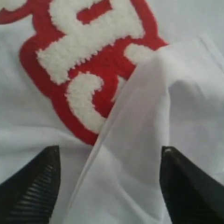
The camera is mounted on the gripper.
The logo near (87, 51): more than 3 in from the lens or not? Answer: Yes
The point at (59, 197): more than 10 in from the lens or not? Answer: No
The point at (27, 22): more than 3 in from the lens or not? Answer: Yes
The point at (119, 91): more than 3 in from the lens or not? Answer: Yes
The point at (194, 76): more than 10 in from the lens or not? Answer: No
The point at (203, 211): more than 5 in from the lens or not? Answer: No
